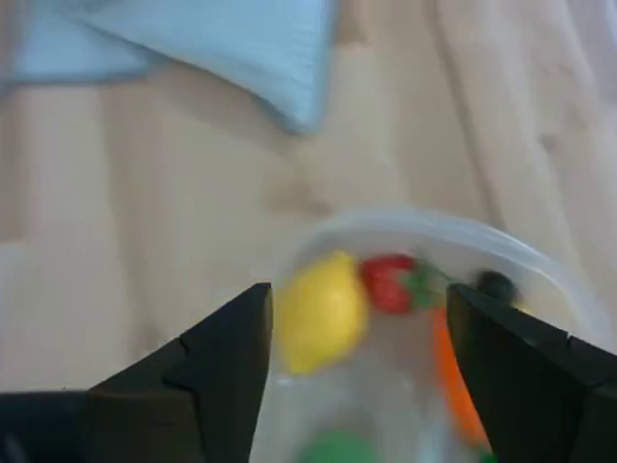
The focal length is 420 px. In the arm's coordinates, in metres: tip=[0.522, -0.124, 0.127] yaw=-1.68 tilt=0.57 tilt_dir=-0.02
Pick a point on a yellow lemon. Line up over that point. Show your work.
Yellow lemon: pixel (323, 310)
Where the gripper would land: (363, 311)
Gap right in the image ≈ -0.018 m
Gap up in the image ≈ 0.001 m
Image right, in the arm's axes = (cos(yaw), sin(yaw)) = (cos(-1.68), sin(-1.68)) = (-0.109, -0.994)
Image up, in the arm's axes = (-sin(yaw), cos(yaw)) = (0.994, -0.109)
Move = gap right * image right + gap up * image up = -0.018 * (-0.109, -0.994) + 0.001 * (0.994, -0.109) = (0.003, 0.018) m
Target = tip + move = (0.522, -0.124) + (0.003, 0.018) = (0.525, -0.106) m
Distance to move = sqrt(0.003^2 + 0.018^2) = 0.018 m
Lined up to begin with (within 0.02 m)? 0.018 < 0.02, so yes
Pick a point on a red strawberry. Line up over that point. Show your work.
Red strawberry: pixel (390, 283)
Where the gripper would land: (363, 311)
Gap right in the image ≈ 0.014 m
Gap up in the image ≈ 0.014 m
Image right, in the arm's axes = (cos(yaw), sin(yaw)) = (cos(-1.68), sin(-1.68)) = (-0.109, -0.994)
Image up, in the arm's axes = (-sin(yaw), cos(yaw)) = (0.994, -0.109)
Move = gap right * image right + gap up * image up = 0.014 * (-0.109, -0.994) + 0.014 * (0.994, -0.109) = (0.012, -0.015) m
Target = tip + move = (0.522, -0.124) + (0.012, -0.015) = (0.534, -0.139) m
Distance to move = sqrt(0.012^2 + (-0.015)^2) = 0.019 m
Lined up to begin with (within 0.02 m)? 0.019 < 0.02, so yes
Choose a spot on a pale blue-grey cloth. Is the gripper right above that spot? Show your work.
Pale blue-grey cloth: pixel (217, 37)
Where the gripper would land: (363, 311)
Gap right in the image ≈ -0.081 m
Gap up in the image ≈ 0.155 m
Image right, in the arm's axes = (cos(yaw), sin(yaw)) = (cos(-1.68), sin(-1.68)) = (-0.109, -0.994)
Image up, in the arm's axes = (-sin(yaw), cos(yaw)) = (0.994, -0.109)
Move = gap right * image right + gap up * image up = -0.081 * (-0.109, -0.994) + 0.155 * (0.994, -0.109) = (0.163, 0.064) m
Target = tip + move = (0.522, -0.124) + (0.163, 0.064) = (0.685, -0.060) m
Distance to move = sqrt(0.163^2 + 0.064^2) = 0.175 m
Lined up (within 0.02 m)? 0.175 >= 0.02, so no
